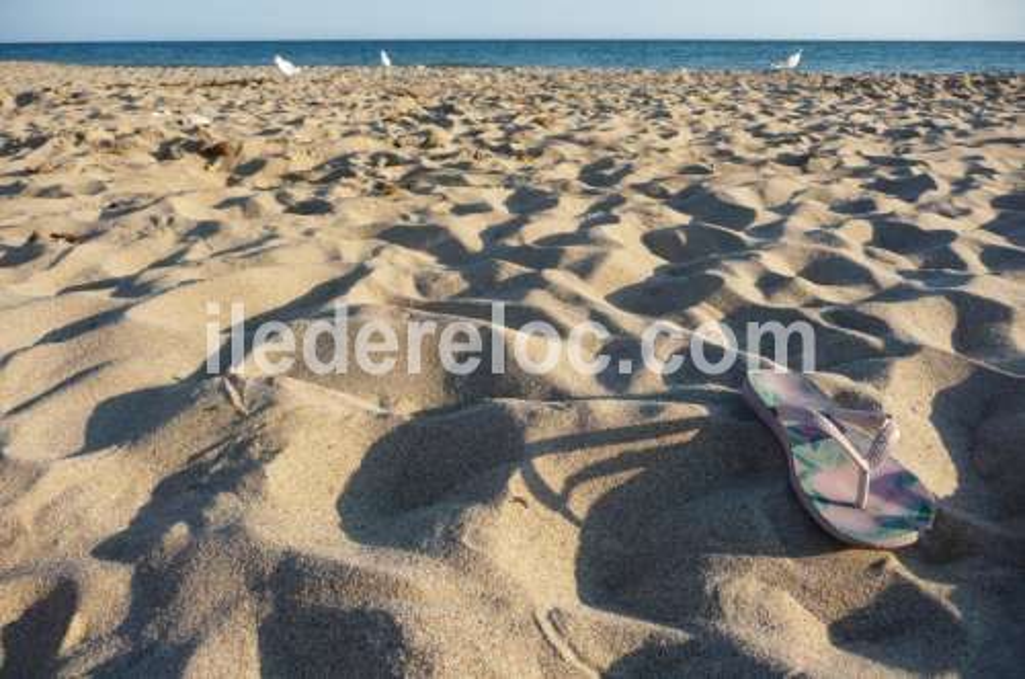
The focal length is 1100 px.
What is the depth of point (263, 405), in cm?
101.4
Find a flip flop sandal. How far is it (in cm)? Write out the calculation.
Location: (843, 464)
Endpoints: (755, 372), (917, 540)
Span in pixels = √((917 - 755)² + (540 - 372)²) = 233 px
Physical span ≈ 20.0 cm
Distance = focal length × physical span / span in pixels = 1100 × 20.0 / 233 = 94.4 cm
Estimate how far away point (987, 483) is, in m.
0.957
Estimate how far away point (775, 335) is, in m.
1.218
